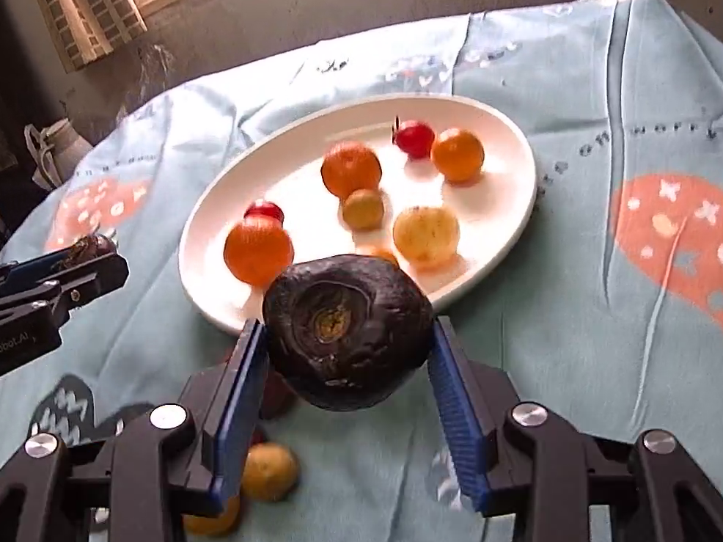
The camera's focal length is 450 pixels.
Input: To end up at the white plate at (281,169), should the yellow fruit at (424,232) be nudged left or right?
Output: left
Input: For the yellow fruit at (424,232), the stationary target, which direction must the smooth orange at (257,248) be moved horizontally in the image?
Output: right
Input: Does the yellow fruit at (424,232) have a width below 0.8 in?
Output: no
Input: Along the camera's depth axis, is the yellow fruit at (424,232) farther or closer than the white plate at (281,169)?
Output: closer
